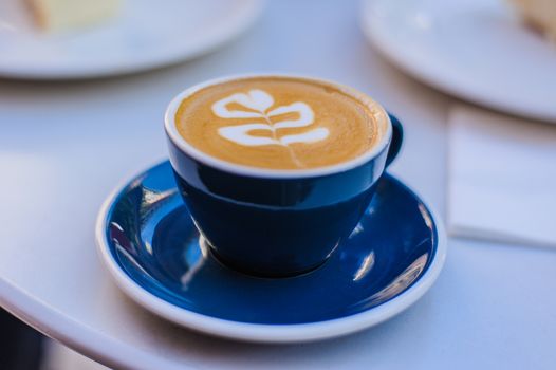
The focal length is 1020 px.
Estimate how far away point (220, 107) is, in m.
0.448
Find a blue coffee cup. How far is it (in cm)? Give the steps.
Position in the image: (277, 200)
Edge pixels: (186, 202), (372, 196)
Apparent span = √((372 − 186)² + (202 − 196)²) = 186 px
Actual span ≈ 7.5 cm
Distance from the camera = focal length × actual span / apparent span = 1020 × 7.5 / 186 = 41.1 cm
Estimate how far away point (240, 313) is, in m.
0.402
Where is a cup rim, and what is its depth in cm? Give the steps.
Position in the image: (267, 170)
Edge pixels: (164, 126), (390, 136)
Apparent span = √((390 − 164)² + (136 − 126)²) = 226 px
Actual span ≈ 9.0 cm
Distance from the camera = focal length × actual span / apparent span = 1020 × 9.0 / 226 = 40.6 cm
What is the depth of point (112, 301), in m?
0.419
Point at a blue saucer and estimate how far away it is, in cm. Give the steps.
Position in the image: (269, 304)
Edge pixels: (100, 254), (437, 273)
Apparent span = √((437 − 100)² + (273 − 254)²) = 338 px
Actual span ≈ 14.0 cm
Distance from the camera = focal length × actual span / apparent span = 1020 × 14.0 / 338 = 42.2 cm
